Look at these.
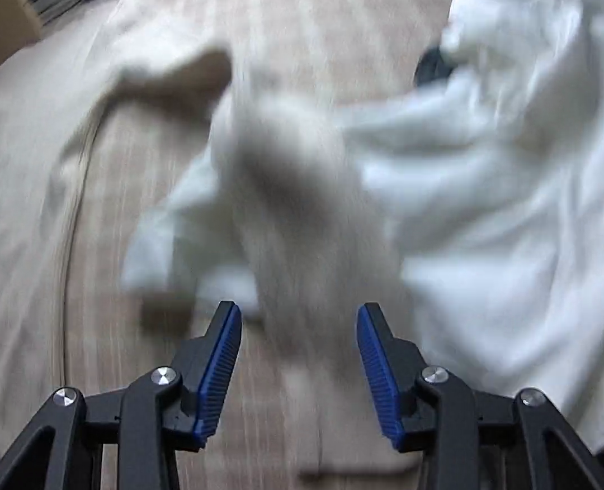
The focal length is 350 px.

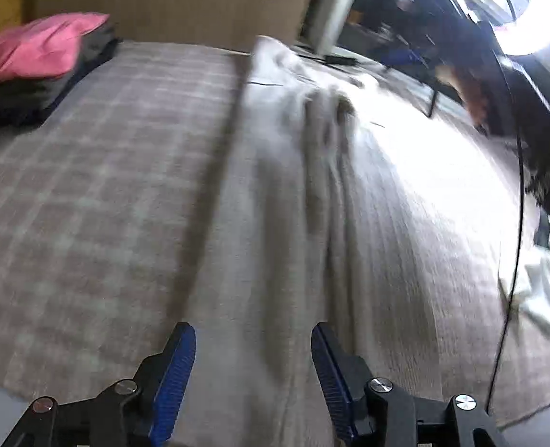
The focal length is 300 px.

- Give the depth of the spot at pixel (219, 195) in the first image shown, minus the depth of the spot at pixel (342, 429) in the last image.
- 0.112 m.
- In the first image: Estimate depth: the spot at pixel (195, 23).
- ~0.275 m.
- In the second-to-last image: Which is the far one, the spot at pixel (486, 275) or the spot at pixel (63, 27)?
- The spot at pixel (63, 27).
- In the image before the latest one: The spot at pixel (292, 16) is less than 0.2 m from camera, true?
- No.
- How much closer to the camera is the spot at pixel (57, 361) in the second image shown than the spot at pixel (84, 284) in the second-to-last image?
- 0.077 m.
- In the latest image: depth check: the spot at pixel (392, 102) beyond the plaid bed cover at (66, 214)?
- Yes.
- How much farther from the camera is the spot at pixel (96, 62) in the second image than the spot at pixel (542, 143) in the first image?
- 0.193 m.
